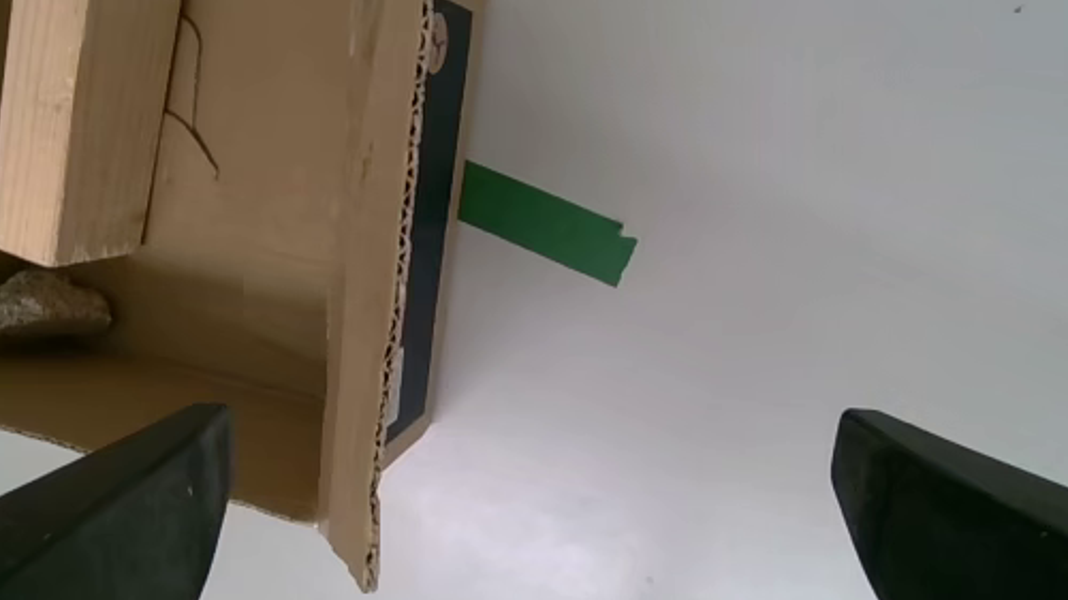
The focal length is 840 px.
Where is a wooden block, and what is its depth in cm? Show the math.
Location: (90, 35)
Edges: (2, 104), (158, 128)
Apparent size = √((158 − 2)² + (128 − 104)²) = 158 px
Real size ≈ 6.4 cm
Depth = focal length × real size / apparent size = 840 × 6.4 / 158 = 34.0 cm
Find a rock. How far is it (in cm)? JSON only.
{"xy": [37, 302], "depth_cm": 37.6}
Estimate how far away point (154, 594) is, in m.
0.086
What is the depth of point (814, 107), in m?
0.315
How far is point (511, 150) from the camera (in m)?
0.351
